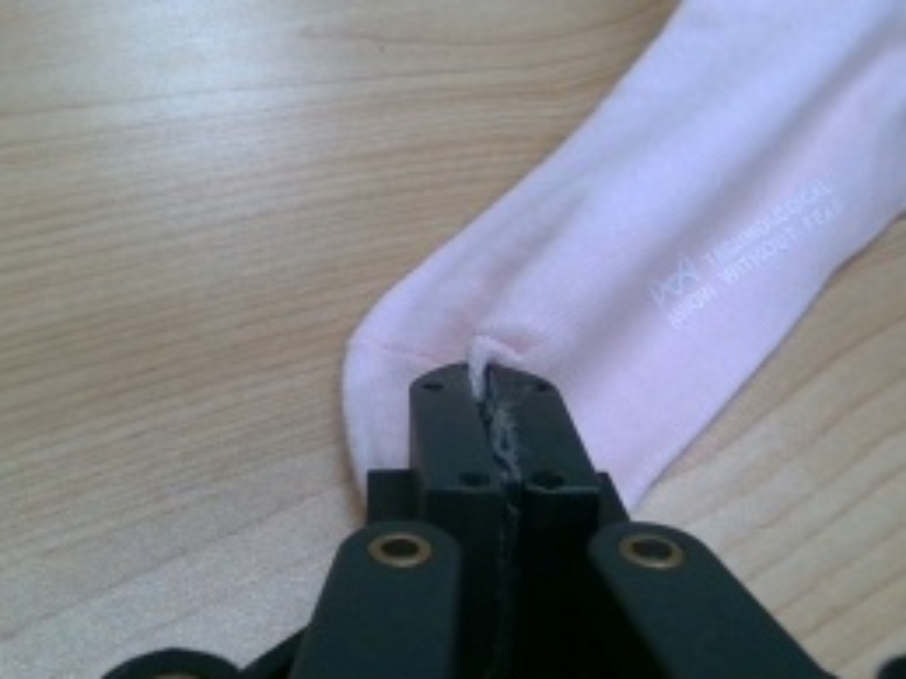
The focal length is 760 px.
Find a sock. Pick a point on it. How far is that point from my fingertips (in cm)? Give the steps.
Where the fingertips would meet: at (467, 470), depth ≈ 11.4 cm
Sock: at (725, 211), depth ≈ 13.8 cm
Forward = object depth − fingertip depth = 13.8 − 11.4 = 2.4 cm
Right of the fingertips ≈ 4.9 cm
Down from the fingertips ≈ -4.5 cm
Distance = √(forward² + right² + down²) = √(2.4² + 4.9² + (-4.5)²) = 7.1 cm
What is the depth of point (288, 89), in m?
0.151
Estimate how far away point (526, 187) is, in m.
0.143
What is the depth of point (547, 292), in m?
0.113
